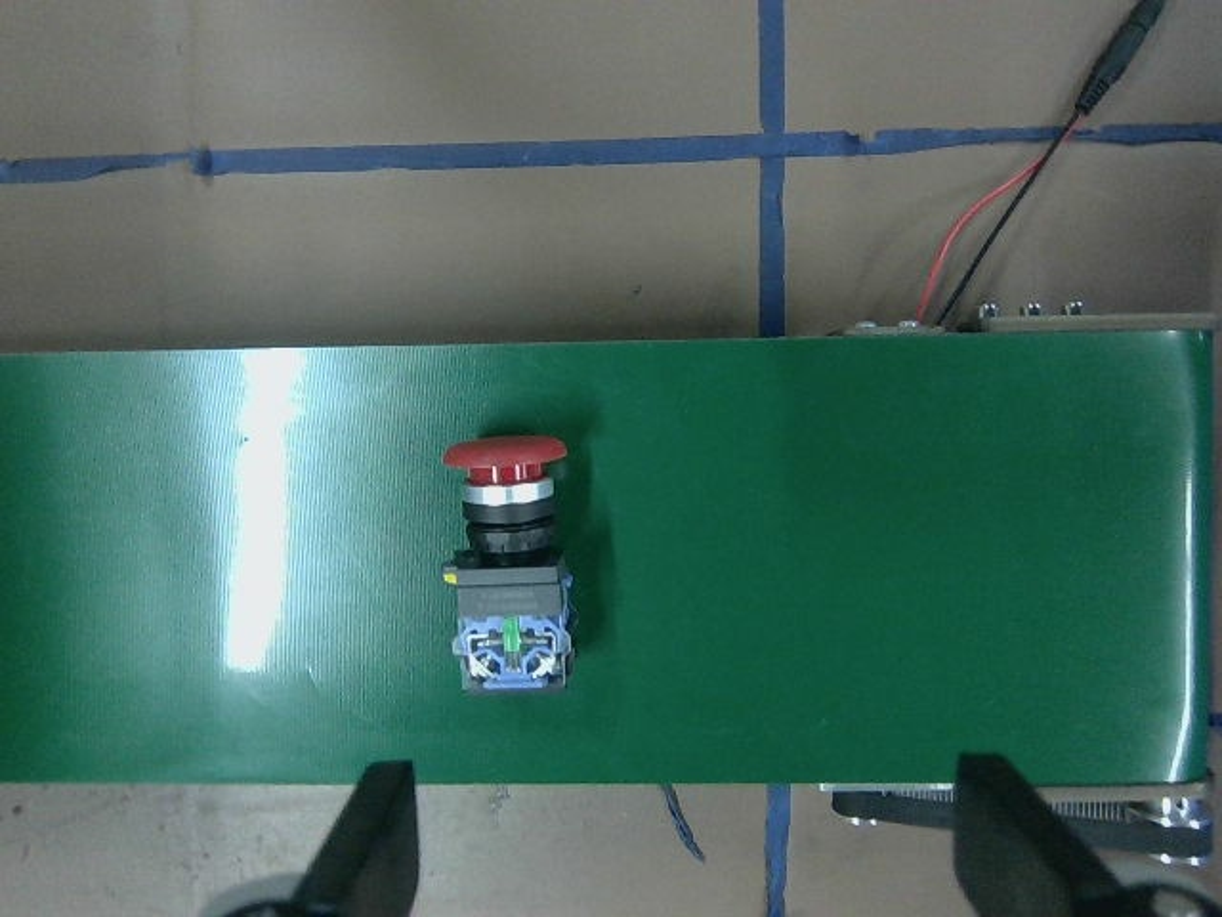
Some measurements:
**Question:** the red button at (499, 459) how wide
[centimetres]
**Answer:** 1.5cm

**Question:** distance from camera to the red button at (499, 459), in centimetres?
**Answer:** 27.8cm

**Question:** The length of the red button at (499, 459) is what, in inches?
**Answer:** 1.4in

